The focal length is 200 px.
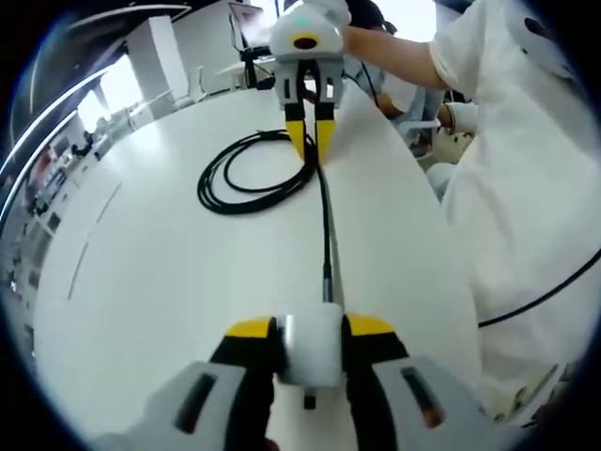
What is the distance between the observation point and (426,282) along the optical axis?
0.133 metres

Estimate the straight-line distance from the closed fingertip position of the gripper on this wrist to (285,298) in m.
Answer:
0.021

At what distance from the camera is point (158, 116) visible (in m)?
2.069

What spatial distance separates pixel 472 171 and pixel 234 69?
7.687 feet

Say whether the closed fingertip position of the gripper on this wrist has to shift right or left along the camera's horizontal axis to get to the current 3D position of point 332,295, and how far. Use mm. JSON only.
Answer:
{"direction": "right", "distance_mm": 21}

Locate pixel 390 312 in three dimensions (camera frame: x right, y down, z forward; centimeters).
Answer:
(6.0, 6.2, 12.4)

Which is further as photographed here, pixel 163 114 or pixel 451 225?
pixel 163 114

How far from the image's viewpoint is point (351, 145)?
0.827ft

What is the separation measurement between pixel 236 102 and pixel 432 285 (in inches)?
23.15

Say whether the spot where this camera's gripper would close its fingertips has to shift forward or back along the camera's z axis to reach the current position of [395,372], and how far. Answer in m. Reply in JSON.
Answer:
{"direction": "back", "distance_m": 0.074}

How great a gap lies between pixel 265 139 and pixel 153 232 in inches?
8.18

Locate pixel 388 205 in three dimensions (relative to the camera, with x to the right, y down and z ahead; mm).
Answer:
(81, -21, 184)

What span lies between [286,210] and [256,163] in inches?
3.84

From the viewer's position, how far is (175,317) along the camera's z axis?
13.2 centimetres

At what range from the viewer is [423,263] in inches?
5.65

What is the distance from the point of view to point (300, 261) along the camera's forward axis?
0.515 feet

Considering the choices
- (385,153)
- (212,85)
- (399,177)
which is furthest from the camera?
(212,85)

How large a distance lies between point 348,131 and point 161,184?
31.1 cm

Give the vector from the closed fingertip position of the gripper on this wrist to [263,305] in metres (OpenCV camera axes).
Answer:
(-0.030, 0.009, 0.013)

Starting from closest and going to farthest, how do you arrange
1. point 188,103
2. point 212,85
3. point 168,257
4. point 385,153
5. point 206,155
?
point 168,257, point 385,153, point 206,155, point 188,103, point 212,85

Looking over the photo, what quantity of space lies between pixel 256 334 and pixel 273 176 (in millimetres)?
180

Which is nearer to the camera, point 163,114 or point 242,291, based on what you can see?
point 242,291

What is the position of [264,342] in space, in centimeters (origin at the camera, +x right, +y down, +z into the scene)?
(-1.9, 5.3, 7.9)

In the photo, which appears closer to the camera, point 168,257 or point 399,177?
point 168,257

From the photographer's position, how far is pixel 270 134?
10.96 inches

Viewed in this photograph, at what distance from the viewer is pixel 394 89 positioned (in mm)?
578

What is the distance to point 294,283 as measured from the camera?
0.480 feet
